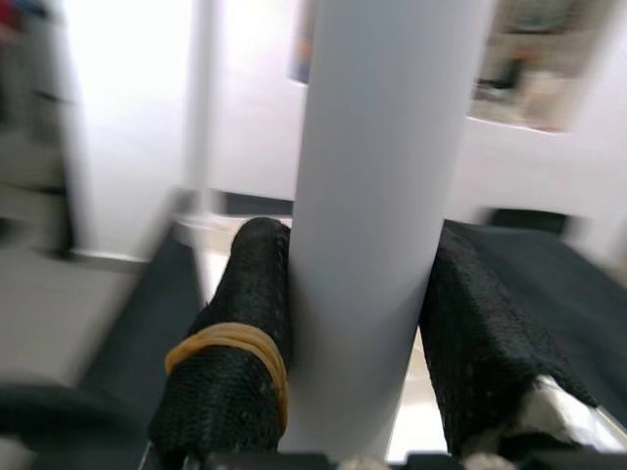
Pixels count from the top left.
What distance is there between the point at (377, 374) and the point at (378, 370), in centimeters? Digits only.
0.1
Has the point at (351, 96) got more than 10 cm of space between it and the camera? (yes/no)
no
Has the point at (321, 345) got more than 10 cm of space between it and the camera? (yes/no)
no
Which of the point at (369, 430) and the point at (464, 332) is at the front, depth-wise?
point at (464, 332)
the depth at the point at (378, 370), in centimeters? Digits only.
8.0
